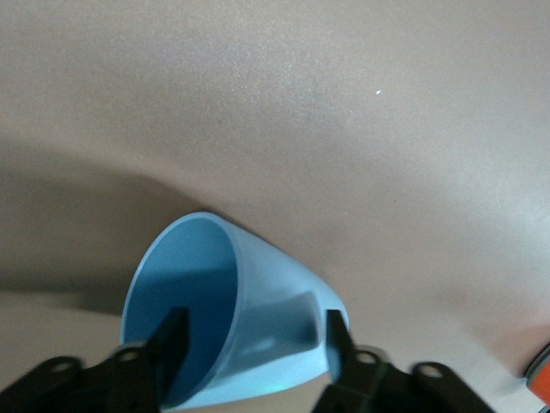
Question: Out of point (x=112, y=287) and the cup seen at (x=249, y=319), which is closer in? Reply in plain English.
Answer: Of point (x=112, y=287) and the cup seen at (x=249, y=319), the lower depth value goes to the cup seen at (x=249, y=319).

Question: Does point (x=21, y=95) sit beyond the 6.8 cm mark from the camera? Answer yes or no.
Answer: yes

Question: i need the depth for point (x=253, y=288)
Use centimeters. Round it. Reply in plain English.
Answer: Looking through the camera, point (x=253, y=288) is about 12 cm away.

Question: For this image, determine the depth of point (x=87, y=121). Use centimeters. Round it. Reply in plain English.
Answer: Point (x=87, y=121) lies at roughly 13 cm from the camera.

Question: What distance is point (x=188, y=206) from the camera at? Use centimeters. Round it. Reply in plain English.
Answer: The camera is separated from point (x=188, y=206) by 17 cm.

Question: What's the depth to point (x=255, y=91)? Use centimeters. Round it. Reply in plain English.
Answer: The range from the camera to point (x=255, y=91) is 15 cm.

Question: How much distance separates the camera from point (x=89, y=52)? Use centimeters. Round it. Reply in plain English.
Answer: Measured from the camera, point (x=89, y=52) is 12 cm away.

